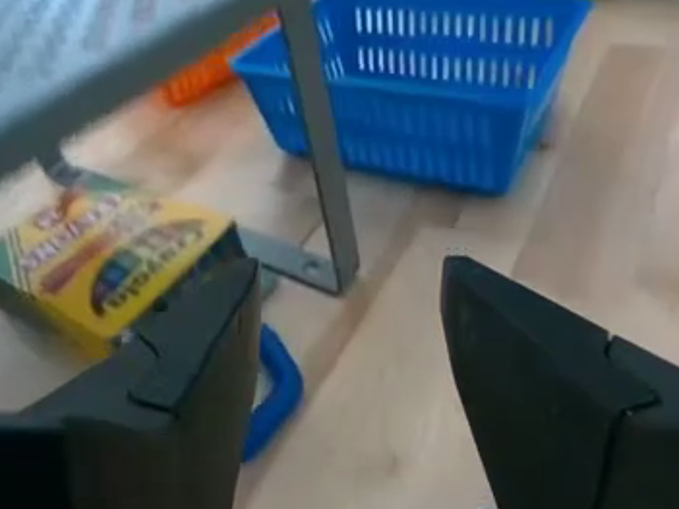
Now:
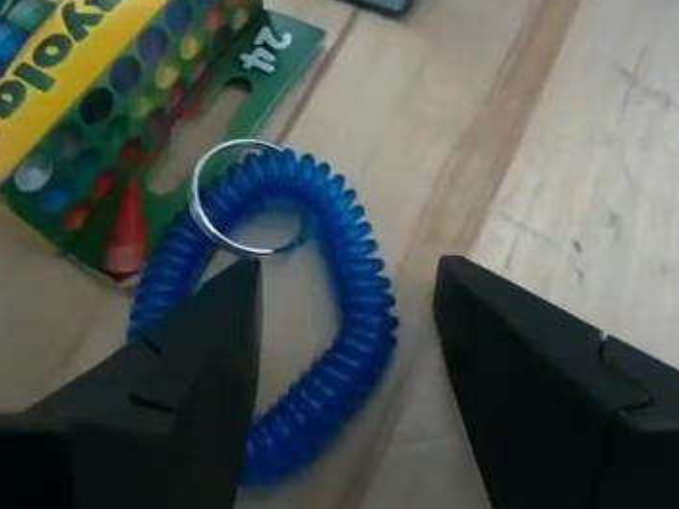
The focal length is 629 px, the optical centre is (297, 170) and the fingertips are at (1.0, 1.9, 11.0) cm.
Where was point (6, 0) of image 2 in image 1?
[119, 258]
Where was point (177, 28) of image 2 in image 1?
[201, 268]
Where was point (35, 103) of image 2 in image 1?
[131, 302]
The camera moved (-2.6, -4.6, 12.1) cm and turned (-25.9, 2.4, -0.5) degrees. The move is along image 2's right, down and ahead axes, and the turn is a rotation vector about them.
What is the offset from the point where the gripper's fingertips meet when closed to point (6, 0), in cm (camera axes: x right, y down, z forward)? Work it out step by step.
Same point in image 1: (119, 258)
Lens distortion: small
With the camera's turn undone = (119, 258) rotated by (25.9, -2.4, 0.5) degrees = (82, -36)
Parallax in x = 82 − 6 = 76 px
Pixels from centre = 82 − 297 = -215 px
Depth = (focal length × move right − pixels from centre × move ahead) / parallax = (629 × (-2.6) − (-215) × 12.1) / 76 = (-1635.4 − (-2601.5)) / 76 = 966.1 / 76 = 12.7 cm
Right of the camera = (x − centre x) × depth / focal length = (6 − 297) × 12.7 / 629 = -5.9 cm
Down from the camera = (y − centre y) × depth / focal length = (0 − 170) × 12.7 / 629 = -3.4 cm
From the fingertips = (right, down, depth) − fingertips = (-5.9, -3.4, 12.7) − (1.0, 1.9, 11.0) = (-6.9, -5.3, 1.7) cm
Would the fingertips close on that exact spot? no
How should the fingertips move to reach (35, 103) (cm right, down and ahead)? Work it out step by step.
Same point in image 1: (131, 302)
Lens distortion: small
With the camera's turn undone = (131, 302) rotated by (25.9, -2.4, 0.5) degrees = (100, 11)
Parallax in y = 11 − 103 = -92 px
Pixels from centre = 11 − 170 = -159 px
Depth = (focal length × move down − pixels from centre × move ahead) / parallax = (629 × (-4.6) − (-159) × 12.1) / (-92) = (-2893.4 − (-1923.9)) / (-92) = -969.5 / (-92) = 10.5 cm
Right of the camera = (x − centre x) × depth / focal length = (35 − 297) × 10.5 / 629 = -4.4 cm
Down from the camera = (y − centre y) × depth / focal length = (103 − 170) × 10.5 / 629 = -1.1 cm
From the fingertips = (right, down, depth) − fingertips = (-4.4, -1.1, 10.5) − (1.0, 1.9, 11.0) = (-5.4, -3.0, -0.5) cm
Would the fingertips close on that exact spot? no
